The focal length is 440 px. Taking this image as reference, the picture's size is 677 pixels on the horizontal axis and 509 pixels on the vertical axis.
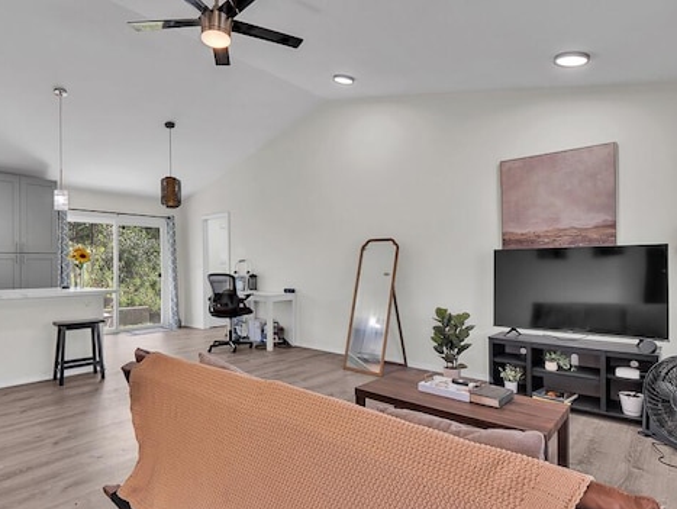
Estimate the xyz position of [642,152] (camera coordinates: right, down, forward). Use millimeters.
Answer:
(2365, -780, 3547)

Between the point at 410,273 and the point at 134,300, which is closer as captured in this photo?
the point at 410,273

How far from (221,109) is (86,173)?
2500 millimetres

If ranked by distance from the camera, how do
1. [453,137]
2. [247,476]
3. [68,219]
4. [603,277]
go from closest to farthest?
1. [247,476]
2. [603,277]
3. [453,137]
4. [68,219]

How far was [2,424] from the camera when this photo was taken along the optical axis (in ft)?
10.3

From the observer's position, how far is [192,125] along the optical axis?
5.43 meters

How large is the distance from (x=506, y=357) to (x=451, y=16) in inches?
105

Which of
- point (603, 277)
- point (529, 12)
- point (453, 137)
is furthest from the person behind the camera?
point (453, 137)

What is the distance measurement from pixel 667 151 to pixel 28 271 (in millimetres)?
7138

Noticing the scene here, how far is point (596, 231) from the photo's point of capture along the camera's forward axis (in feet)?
12.2

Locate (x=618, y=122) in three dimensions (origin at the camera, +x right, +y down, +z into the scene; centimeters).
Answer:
(223, -104, 365)

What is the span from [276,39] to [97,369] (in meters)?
3.73

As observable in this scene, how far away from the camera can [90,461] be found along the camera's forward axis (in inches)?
101

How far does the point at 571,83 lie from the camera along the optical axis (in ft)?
12.2

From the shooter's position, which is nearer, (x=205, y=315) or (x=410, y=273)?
(x=410, y=273)

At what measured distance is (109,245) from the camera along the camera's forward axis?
7.19 metres

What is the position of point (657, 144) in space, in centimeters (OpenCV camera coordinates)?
(244, -83, 349)

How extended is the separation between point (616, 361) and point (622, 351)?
0.48 ft

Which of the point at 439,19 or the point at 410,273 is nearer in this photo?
the point at 439,19

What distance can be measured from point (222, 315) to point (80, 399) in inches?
84.6

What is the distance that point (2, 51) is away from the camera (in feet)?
12.4

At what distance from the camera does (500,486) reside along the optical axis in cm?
76

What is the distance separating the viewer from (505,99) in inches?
168
